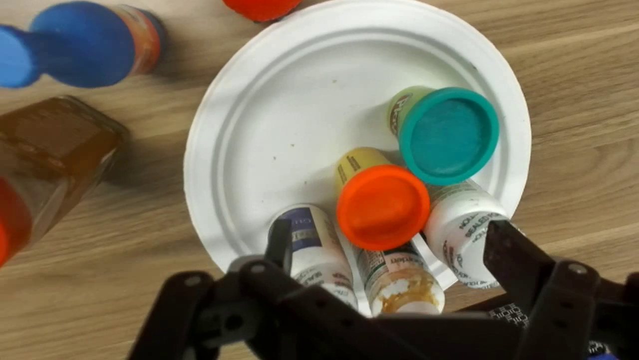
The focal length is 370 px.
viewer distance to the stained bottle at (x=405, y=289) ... 19.6 cm.
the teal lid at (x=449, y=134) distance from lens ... 19.0 cm.
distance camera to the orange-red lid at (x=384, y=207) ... 20.0 cm.
